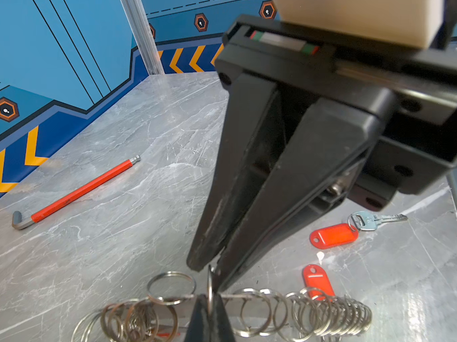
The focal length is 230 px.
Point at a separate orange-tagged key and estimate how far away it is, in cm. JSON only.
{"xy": [339, 234], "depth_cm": 24.5}
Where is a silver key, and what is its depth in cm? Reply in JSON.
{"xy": [366, 220], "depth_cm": 25.1}
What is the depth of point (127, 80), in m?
0.739
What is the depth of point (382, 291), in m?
0.205
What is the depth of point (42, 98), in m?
0.535
